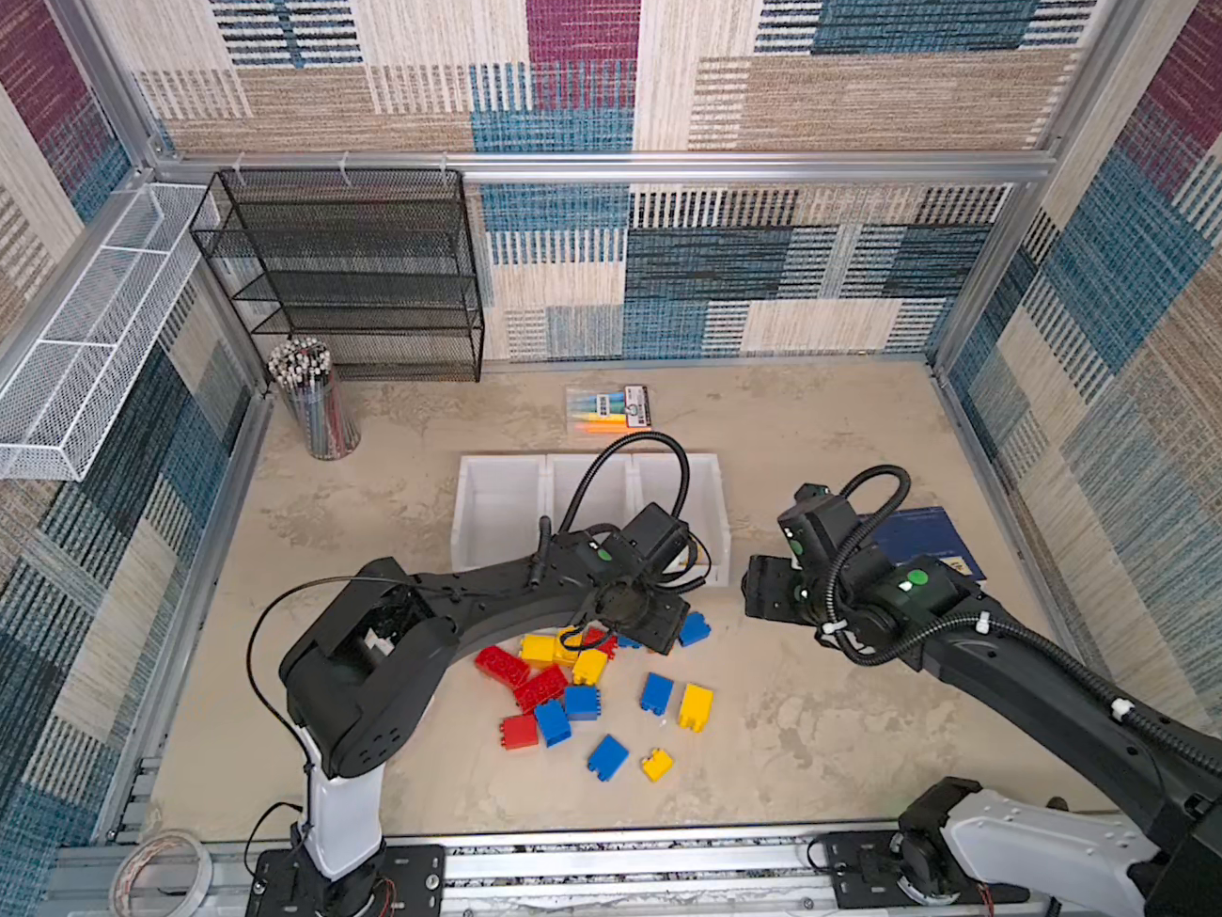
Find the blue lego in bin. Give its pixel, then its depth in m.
(556, 728), 0.832 m
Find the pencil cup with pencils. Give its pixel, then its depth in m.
(303, 364), 0.976 m
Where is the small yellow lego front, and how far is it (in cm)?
(659, 764), 81.8 cm
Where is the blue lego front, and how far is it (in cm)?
(605, 759), 82.3 cm
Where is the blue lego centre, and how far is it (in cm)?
(582, 703), 85.1 cm
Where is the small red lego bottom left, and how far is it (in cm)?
(519, 731), 84.7 cm
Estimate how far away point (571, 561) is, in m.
0.640
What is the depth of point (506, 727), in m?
0.841
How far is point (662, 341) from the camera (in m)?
1.243
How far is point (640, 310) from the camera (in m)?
1.186
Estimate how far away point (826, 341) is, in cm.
124.4
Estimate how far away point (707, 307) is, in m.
1.185
